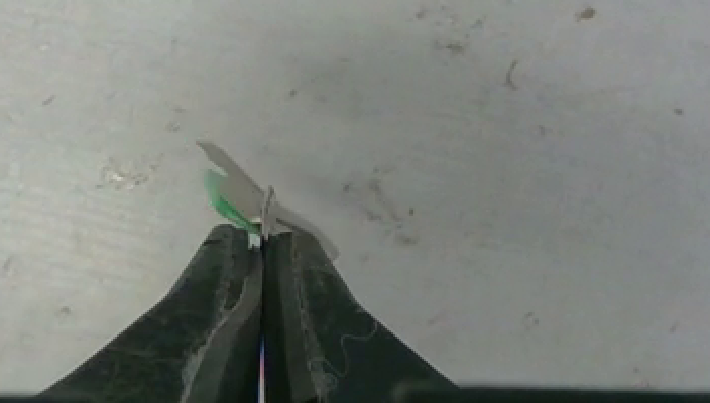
[INFO] the surface at column 666, row 53 compared to the surface at column 192, row 343, nearer: The surface at column 192, row 343.
[INFO] the surface at column 702, row 307 depth estimate: 29 cm.
[INFO] closer to viewer the surface at column 388, row 349 vs the surface at column 283, row 1: The surface at column 388, row 349.
[INFO] estimated depth of the surface at column 212, row 188: 26 cm.
[INFO] d(the surface at column 283, row 1, the surface at column 388, row 349): 18 cm.
[INFO] the surface at column 460, row 271 distance to camera: 28 cm.
[INFO] distance from the surface at column 212, row 188 to the surface at column 702, row 307: 16 cm.
